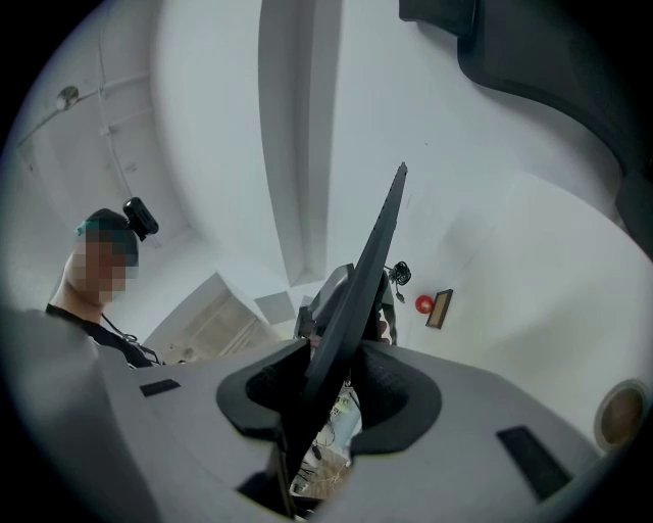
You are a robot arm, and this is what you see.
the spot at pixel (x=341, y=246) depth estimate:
0.633 meters
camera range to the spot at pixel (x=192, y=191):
0.632 meters
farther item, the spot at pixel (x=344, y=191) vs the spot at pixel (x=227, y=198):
the spot at pixel (x=227, y=198)
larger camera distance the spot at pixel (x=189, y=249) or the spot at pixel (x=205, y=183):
the spot at pixel (x=189, y=249)
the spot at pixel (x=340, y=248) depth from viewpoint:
0.638 meters
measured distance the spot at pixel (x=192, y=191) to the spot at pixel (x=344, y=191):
0.811 meters
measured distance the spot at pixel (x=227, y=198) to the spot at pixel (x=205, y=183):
0.136 meters
